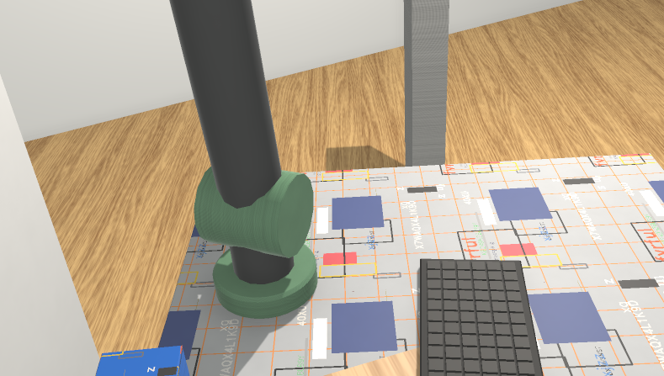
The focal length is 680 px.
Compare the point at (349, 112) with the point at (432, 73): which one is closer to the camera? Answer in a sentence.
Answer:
Between the point at (349, 112) and the point at (432, 73), the lens is nearest to the point at (432, 73).
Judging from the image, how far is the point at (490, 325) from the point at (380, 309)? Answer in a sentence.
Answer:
The distance of the point at (490, 325) from the point at (380, 309) is about 13.6 cm.
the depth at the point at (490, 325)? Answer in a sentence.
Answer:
The z-distance from the camera to the point at (490, 325) is 77.8 cm.
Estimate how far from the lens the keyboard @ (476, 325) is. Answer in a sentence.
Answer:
The keyboard @ (476, 325) has a depth from the camera of 78.4 cm.
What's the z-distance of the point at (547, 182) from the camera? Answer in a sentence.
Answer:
The z-distance from the camera to the point at (547, 182) is 105.4 cm.
